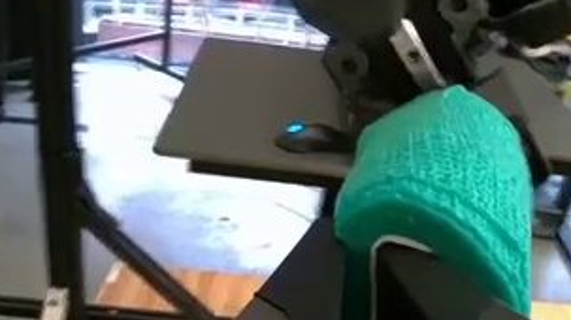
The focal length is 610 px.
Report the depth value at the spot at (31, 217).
222.0 centimeters.
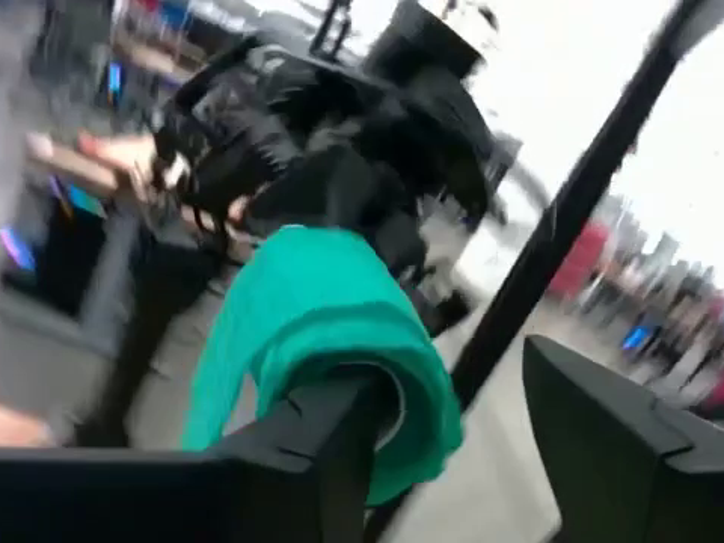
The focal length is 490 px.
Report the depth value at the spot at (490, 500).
257.3 centimeters.
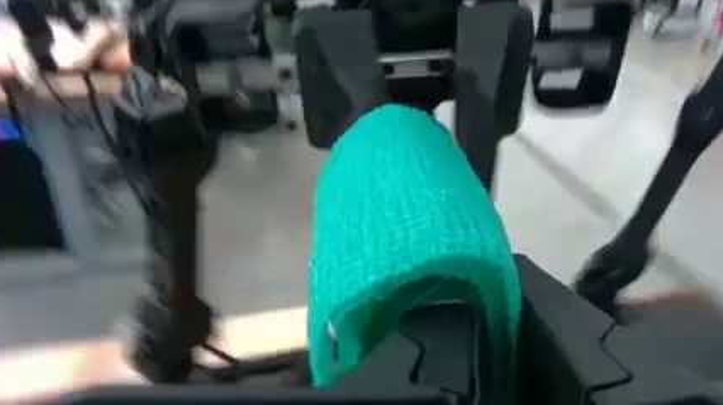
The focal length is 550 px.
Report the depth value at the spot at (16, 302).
200.7 centimeters.
